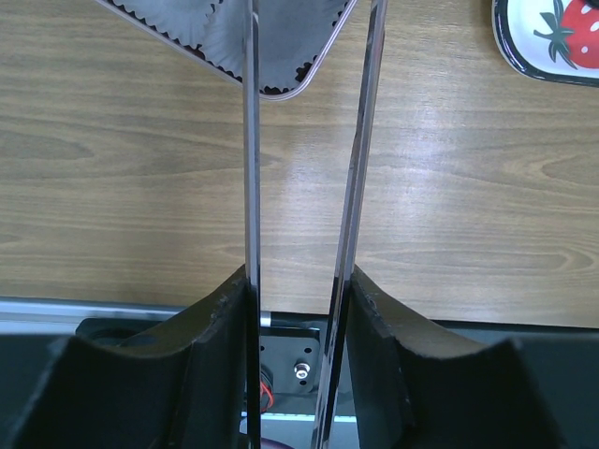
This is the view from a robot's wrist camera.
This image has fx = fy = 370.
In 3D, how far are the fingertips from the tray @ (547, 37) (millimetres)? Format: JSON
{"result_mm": 208}
